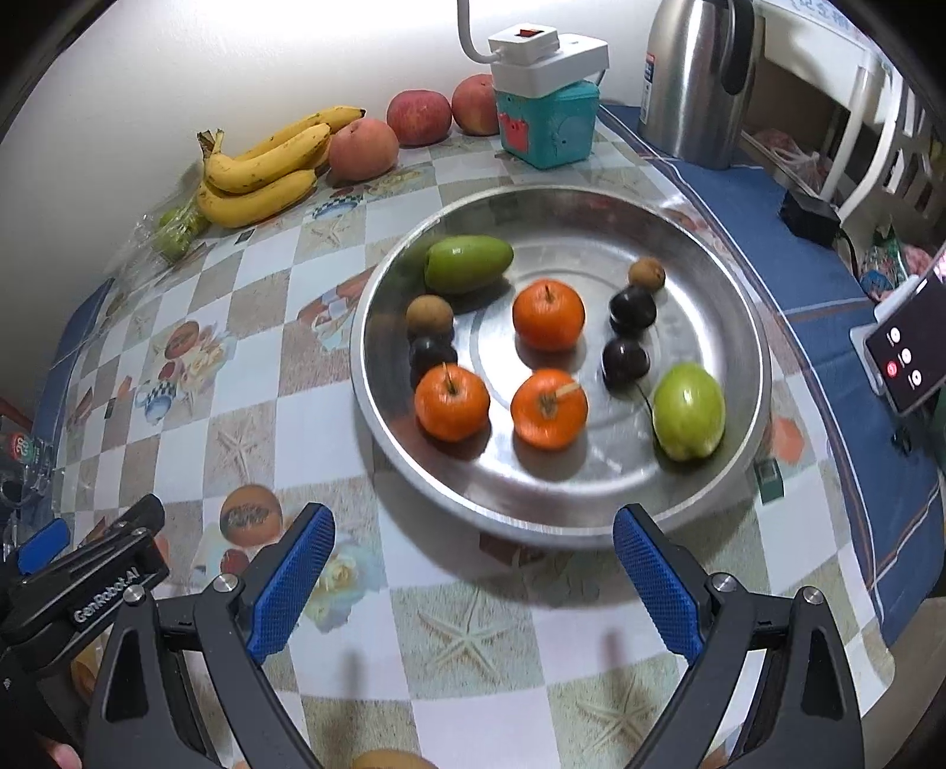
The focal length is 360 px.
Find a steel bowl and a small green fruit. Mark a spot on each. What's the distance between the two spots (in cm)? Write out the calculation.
Steel bowl: at (576, 236), depth ≈ 23.3 cm
Small green fruit: at (461, 262), depth ≈ 20.2 cm
Gap in the image plane ≈ 9.0 cm
Depth gap = 23.3 - 20.2 = 3.1 cm
Straight-line distance = √(gap in the image plane² + depth gap²) = √(9.0² + 3.1²) = 9.5 cm
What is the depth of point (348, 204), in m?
0.29
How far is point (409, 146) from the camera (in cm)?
33.9
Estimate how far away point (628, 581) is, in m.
0.15
